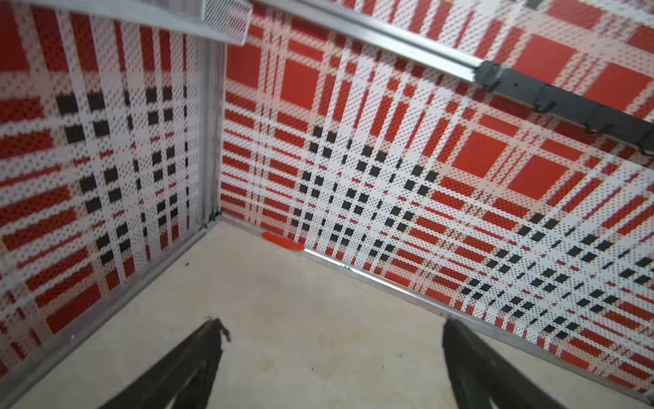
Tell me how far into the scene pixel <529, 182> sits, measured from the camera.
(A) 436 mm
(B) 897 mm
(A)
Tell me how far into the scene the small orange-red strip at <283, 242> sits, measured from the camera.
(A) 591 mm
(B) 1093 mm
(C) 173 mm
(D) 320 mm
(A)
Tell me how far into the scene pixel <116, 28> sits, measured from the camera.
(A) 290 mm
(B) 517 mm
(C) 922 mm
(A)
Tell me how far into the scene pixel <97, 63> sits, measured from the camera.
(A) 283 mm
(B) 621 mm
(A)
